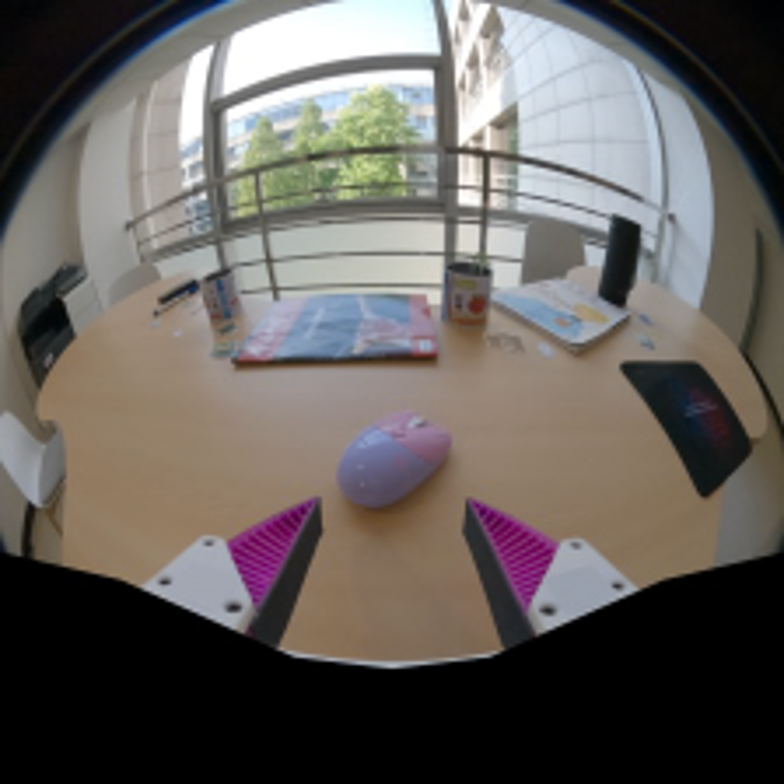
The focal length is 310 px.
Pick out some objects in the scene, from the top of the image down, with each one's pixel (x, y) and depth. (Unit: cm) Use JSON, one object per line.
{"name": "black cylindrical speaker", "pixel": [624, 236], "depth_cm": 43.4}
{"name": "white chair", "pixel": [554, 246], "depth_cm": 113.2}
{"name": "printed mug", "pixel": [467, 288], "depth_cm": 38.9}
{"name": "printed mug", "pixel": [222, 302], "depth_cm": 47.9}
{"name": "magazine", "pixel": [568, 313], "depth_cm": 45.8}
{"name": "magazine", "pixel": [358, 327], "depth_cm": 43.1}
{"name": "purple computer mouse", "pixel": [397, 453], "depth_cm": 22.4}

